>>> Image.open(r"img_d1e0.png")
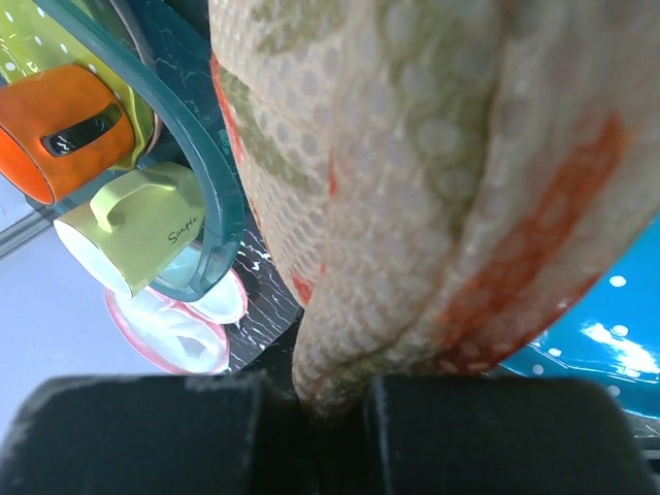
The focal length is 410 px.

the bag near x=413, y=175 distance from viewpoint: 6 cm
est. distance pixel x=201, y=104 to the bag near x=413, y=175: 30 cm
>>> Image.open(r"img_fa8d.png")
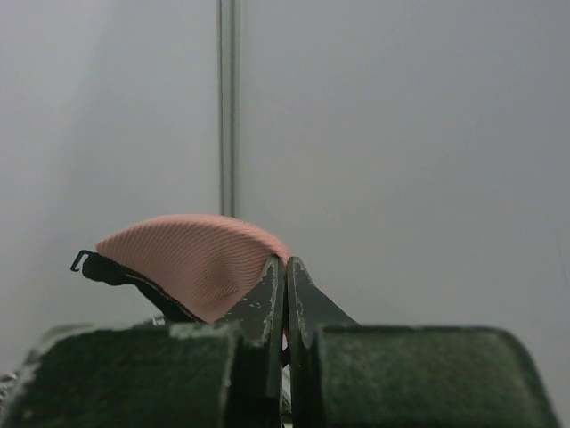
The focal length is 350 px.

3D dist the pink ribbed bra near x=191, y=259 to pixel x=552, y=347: 34 cm
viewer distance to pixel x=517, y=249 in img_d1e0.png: 6 cm
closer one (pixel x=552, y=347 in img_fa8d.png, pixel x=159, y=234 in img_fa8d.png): pixel x=159, y=234 in img_fa8d.png
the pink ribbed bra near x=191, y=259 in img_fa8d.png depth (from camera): 15 cm
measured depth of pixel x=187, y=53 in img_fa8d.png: 57 cm
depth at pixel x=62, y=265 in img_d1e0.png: 76 cm
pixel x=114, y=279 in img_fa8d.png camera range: 16 cm
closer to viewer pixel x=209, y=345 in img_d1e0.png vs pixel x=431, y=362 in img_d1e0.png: pixel x=431, y=362 in img_d1e0.png
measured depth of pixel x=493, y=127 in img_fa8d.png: 33 cm
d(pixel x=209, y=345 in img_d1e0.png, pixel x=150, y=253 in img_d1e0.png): 24 cm
